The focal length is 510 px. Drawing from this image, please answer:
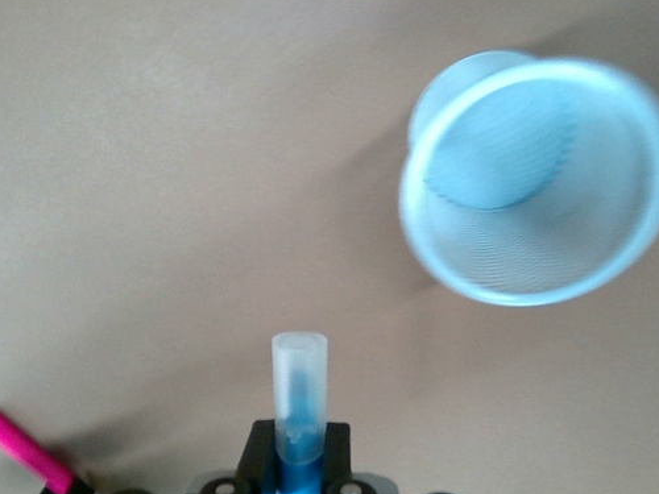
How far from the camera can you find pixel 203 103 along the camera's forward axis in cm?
27.8

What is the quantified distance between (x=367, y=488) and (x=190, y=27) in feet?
0.775

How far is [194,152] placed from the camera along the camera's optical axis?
0.953ft

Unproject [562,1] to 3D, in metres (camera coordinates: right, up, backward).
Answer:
(0.107, 0.113, -0.236)

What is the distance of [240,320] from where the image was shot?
1.098 ft

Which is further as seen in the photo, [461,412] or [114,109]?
[461,412]

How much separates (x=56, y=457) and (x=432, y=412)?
1.029ft

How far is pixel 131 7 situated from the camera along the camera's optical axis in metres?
0.262

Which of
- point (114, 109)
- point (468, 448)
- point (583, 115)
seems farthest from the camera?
point (468, 448)

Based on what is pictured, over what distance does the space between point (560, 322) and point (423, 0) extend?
0.649ft

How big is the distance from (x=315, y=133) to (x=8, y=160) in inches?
7.35

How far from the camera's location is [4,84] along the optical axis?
28.8 centimetres

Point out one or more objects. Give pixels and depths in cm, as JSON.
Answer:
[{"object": "blue marker", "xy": [301, 372], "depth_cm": 14.2}, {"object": "pale blue cup", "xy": [539, 194], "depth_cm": 26.1}]

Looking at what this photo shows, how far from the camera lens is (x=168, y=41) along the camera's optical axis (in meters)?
0.267

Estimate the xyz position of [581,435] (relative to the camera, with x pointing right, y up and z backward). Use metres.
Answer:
(0.172, -0.129, -0.338)

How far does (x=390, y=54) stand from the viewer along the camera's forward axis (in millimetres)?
255

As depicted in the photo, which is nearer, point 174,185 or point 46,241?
point 174,185

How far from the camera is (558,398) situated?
1.076 ft
